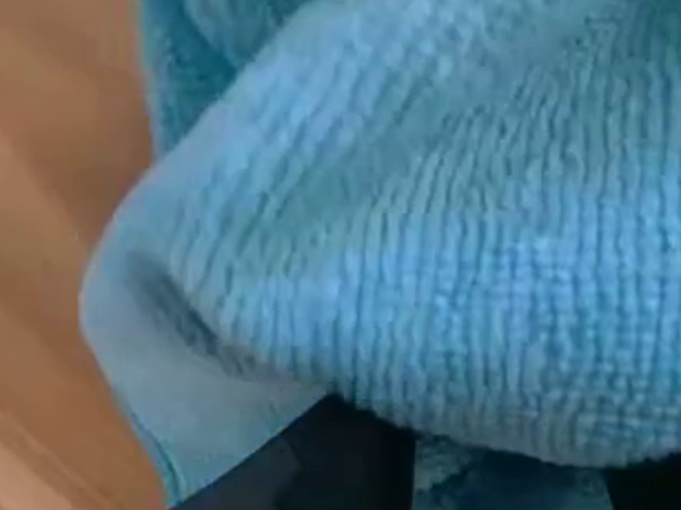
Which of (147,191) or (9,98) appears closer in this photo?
(147,191)

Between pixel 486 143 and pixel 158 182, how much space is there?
0.04 metres

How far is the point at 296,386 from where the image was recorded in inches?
3.45

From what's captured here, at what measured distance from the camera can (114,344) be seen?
0.337ft

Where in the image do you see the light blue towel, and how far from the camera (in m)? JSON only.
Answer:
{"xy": [613, 202], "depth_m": 0.071}

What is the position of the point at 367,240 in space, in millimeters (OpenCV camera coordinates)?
(3, -2, 77)

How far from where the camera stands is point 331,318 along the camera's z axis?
7.6cm

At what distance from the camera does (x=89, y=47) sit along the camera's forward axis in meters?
0.10

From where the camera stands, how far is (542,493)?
0.315ft

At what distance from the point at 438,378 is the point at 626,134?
3.2cm

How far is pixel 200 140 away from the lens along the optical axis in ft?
0.27

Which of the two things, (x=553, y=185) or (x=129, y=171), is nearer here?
(x=553, y=185)

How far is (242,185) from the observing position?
0.08m

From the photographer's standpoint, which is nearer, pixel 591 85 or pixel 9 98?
pixel 591 85

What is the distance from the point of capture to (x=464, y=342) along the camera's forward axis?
0.235ft

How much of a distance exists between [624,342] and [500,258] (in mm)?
15

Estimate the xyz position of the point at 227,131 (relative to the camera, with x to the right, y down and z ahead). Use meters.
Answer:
(-0.012, -0.013, 0.079)

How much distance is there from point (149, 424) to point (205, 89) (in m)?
0.05
